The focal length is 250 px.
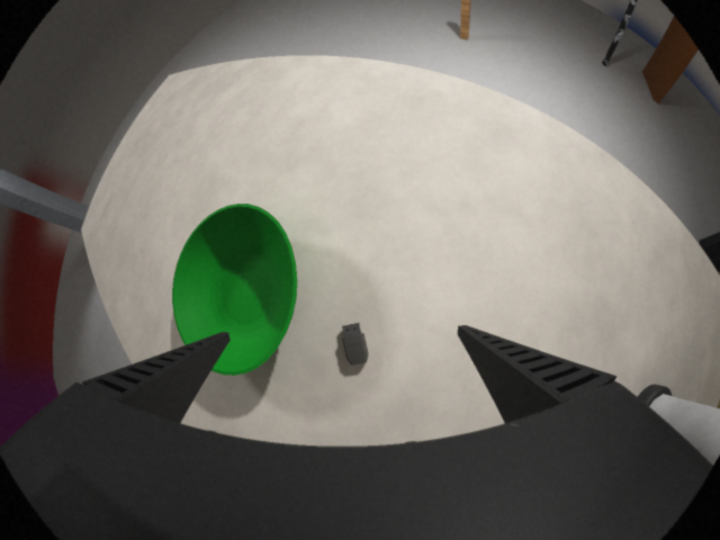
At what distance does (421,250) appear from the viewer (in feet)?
0.662

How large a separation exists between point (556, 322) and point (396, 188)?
18.5 centimetres

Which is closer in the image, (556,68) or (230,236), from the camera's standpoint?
(230,236)

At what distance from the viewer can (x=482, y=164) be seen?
0.202 m

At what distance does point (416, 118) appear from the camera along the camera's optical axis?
22.6 cm

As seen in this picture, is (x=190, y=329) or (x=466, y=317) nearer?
(x=466, y=317)

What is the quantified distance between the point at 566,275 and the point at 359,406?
21.3 cm

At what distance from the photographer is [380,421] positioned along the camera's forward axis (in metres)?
0.183

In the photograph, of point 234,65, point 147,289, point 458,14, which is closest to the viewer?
point 147,289

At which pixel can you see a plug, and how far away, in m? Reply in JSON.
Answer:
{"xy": [354, 344], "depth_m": 0.191}

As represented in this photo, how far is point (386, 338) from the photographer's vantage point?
0.195 metres

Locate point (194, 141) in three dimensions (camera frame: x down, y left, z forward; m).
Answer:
(-0.210, 0.270, 0.309)

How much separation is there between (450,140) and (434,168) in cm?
3.9

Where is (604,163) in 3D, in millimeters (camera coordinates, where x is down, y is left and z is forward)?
(-121, -278, 170)

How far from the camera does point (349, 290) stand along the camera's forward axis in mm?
209

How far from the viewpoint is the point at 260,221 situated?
211 millimetres

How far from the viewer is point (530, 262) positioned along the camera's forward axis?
0.179 metres

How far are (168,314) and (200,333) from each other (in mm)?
98

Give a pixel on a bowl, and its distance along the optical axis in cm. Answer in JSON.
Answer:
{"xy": [236, 286], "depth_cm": 23.1}
